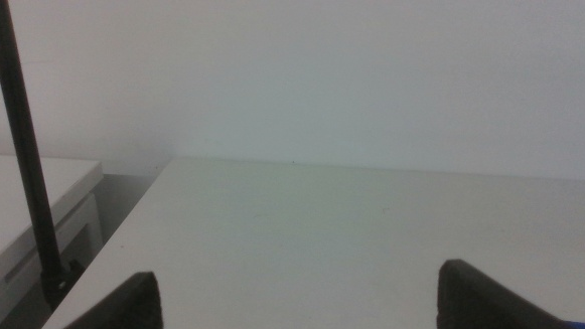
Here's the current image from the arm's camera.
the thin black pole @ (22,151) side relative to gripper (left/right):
left
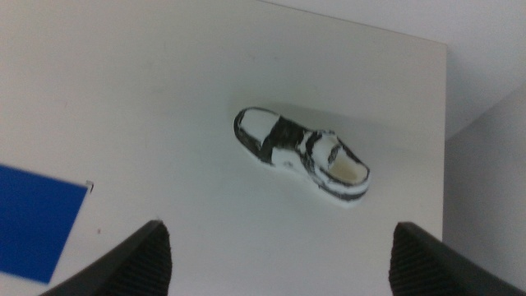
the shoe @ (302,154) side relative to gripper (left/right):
right
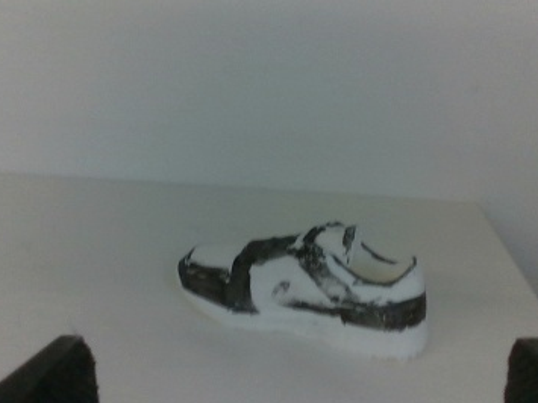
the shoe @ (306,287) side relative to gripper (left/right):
right
